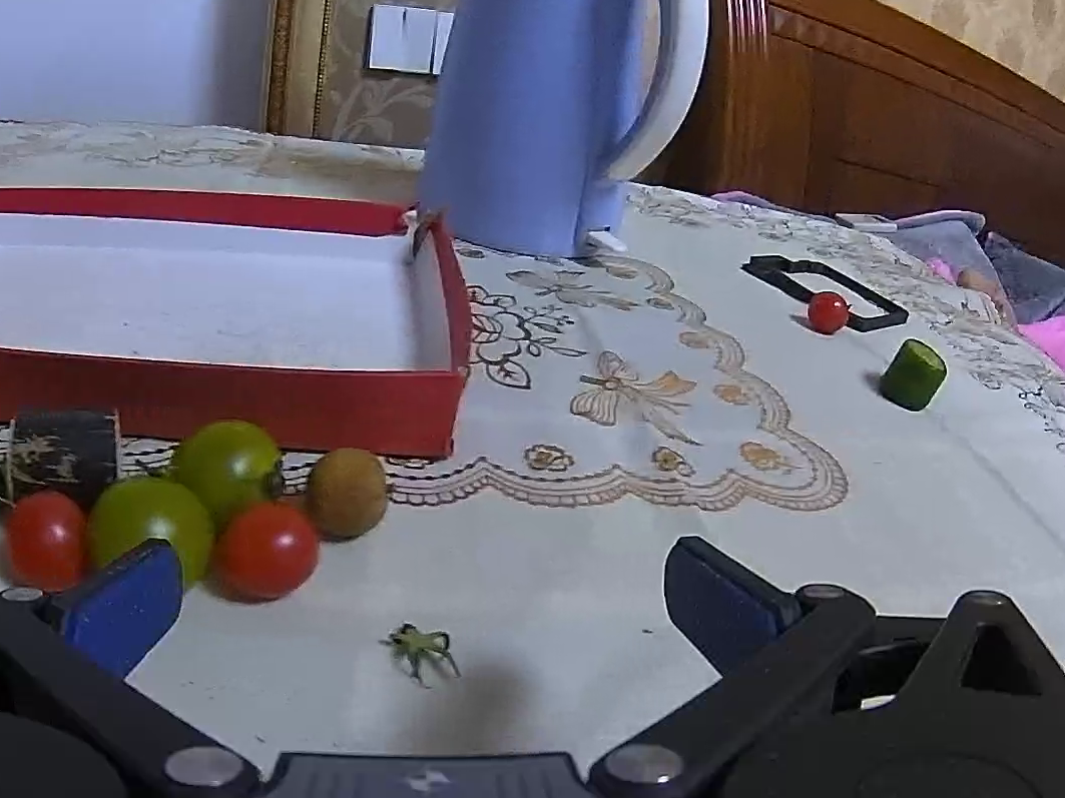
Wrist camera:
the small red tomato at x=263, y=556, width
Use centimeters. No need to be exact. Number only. 3
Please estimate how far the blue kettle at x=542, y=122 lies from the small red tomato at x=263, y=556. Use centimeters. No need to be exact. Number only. 35
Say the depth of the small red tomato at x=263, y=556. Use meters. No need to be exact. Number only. 0.19
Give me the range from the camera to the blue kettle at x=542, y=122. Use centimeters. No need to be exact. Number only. 45
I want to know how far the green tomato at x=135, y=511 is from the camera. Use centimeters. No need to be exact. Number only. 18
